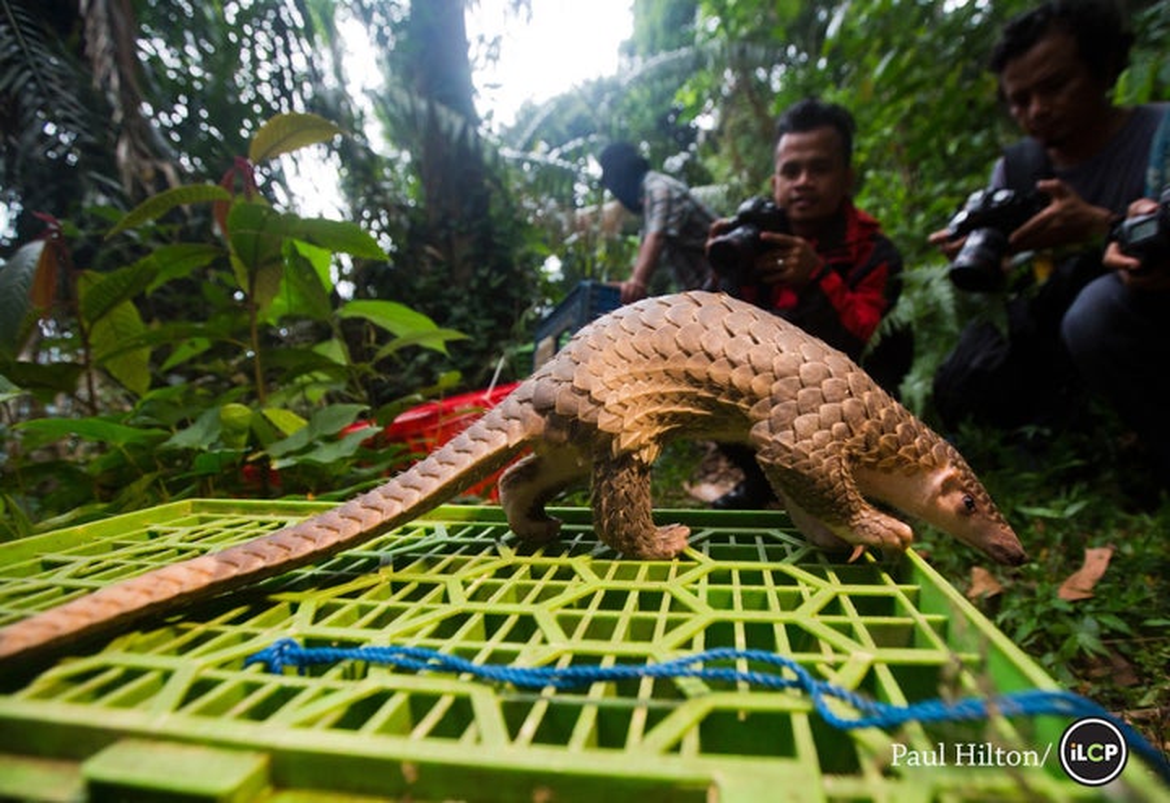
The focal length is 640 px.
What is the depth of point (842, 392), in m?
0.586
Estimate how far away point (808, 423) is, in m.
0.571
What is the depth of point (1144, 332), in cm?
89.7
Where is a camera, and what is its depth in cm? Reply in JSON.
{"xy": [988, 234], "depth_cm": 90.0}
